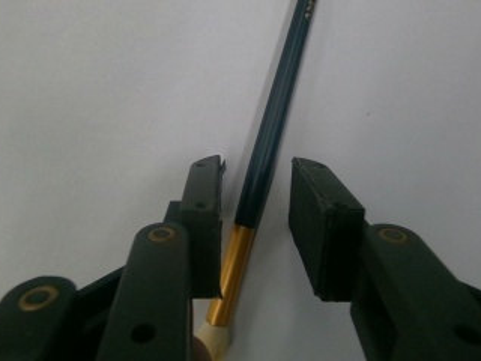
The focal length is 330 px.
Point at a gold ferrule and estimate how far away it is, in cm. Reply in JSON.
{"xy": [242, 235], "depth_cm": 11.2}
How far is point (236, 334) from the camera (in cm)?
11.7
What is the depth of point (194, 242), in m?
0.07
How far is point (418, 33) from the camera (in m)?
0.11
